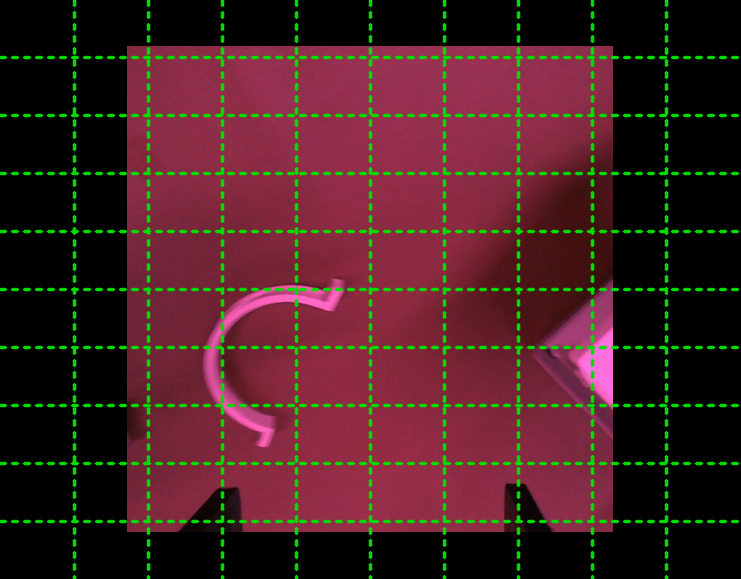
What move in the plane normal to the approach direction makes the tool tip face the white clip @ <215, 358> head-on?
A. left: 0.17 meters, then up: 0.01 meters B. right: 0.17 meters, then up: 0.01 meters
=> A
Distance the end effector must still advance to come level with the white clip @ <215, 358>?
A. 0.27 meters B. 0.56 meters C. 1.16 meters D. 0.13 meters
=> A
